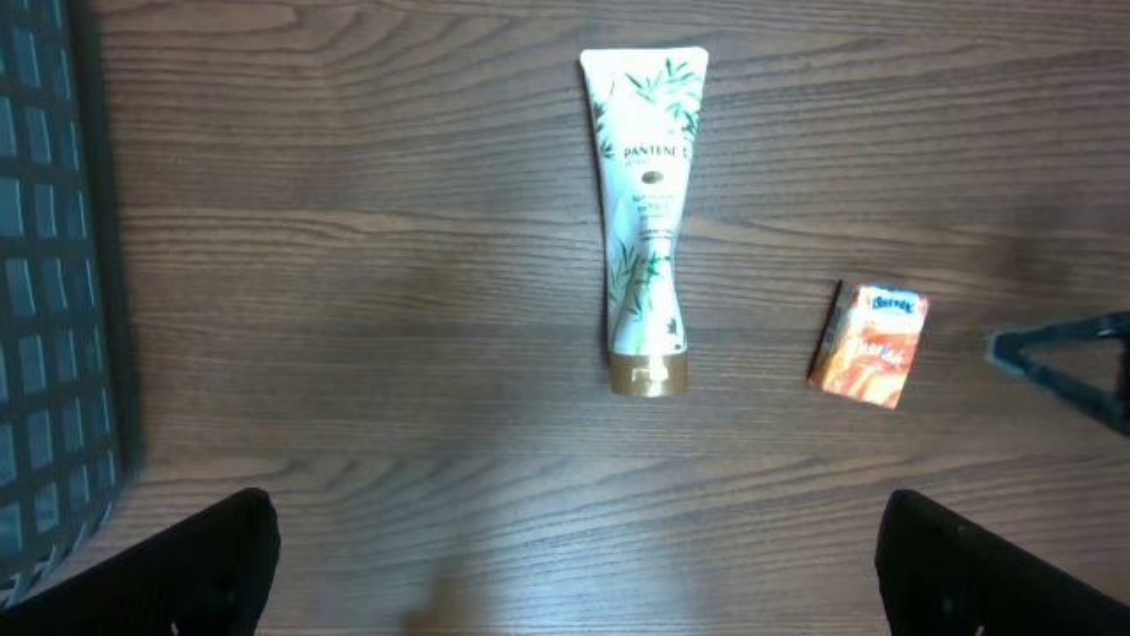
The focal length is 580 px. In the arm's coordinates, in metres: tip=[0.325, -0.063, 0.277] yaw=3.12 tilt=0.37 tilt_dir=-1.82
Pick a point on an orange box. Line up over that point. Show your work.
Orange box: at (866, 355)
Going straight down, the gripper lands at: (526, 330)
Offset right in the image ≈ 0.214 m
Offset up in the image ≈ -0.013 m
Image right, in the arm's axes = (cos(yaw), sin(yaw)) = (cos(3.12), sin(3.12)) = (-1.000, 0.022)
Image up, in the arm's axes = (-sin(yaw), cos(yaw)) = (-0.022, -1.000)
Move = offset right * image right + offset up * image up = 0.214 * (-1.000, 0.022) + (-0.013) * (-0.022, -1.000) = (-0.214, 0.018) m
Target = tip + move = (0.325, -0.063) + (-0.214, 0.018) = (0.111, -0.045) m
Distance to move = sqrt((-0.214)^2 + 0.018^2) = 0.215 m
Already lined up (within 0.02 m)? 0.215 >= 0.02, so no
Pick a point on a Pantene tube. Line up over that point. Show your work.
Pantene tube: at (645, 80)
Going straight down, the gripper lands at: (526, 330)
Offset right in the image ≈ 0.070 m
Offset up in the image ≈ 0.155 m
Image right, in the arm's axes = (cos(yaw), sin(yaw)) = (cos(3.12), sin(3.12)) = (-1.000, 0.022)
Image up, in the arm's axes = (-sin(yaw), cos(yaw)) = (-0.022, -1.000)
Move = offset right * image right + offset up * image up = 0.070 * (-1.000, 0.022) + 0.155 * (-0.022, -1.000) = (-0.073, -0.153) m
Target = tip + move = (0.325, -0.063) + (-0.073, -0.153) = (0.252, -0.216) m
Distance to move = sqrt((-0.073)^2 + (-0.153)^2) = 0.170 m
Already lined up (within 0.02 m)? 0.170 >= 0.02, so no
